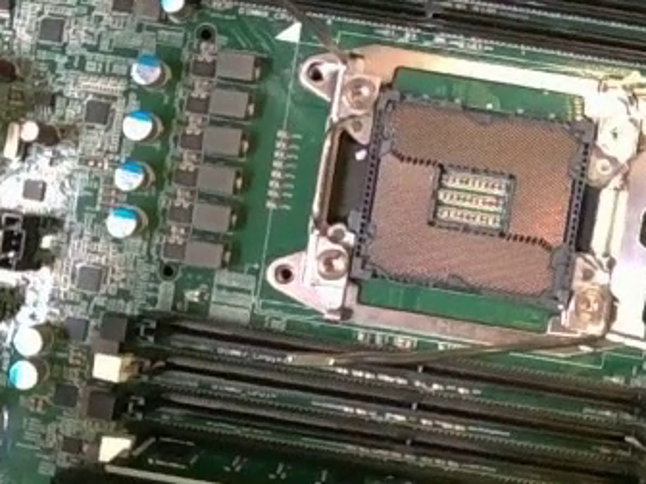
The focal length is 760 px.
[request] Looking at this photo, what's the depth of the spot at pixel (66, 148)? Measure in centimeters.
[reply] 21.4 cm
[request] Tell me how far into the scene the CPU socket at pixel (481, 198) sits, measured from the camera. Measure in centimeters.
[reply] 20.6 cm
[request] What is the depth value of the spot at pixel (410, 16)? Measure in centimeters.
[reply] 20.2 cm
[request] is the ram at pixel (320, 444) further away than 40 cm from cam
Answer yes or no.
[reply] No
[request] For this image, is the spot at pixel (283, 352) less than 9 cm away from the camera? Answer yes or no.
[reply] No
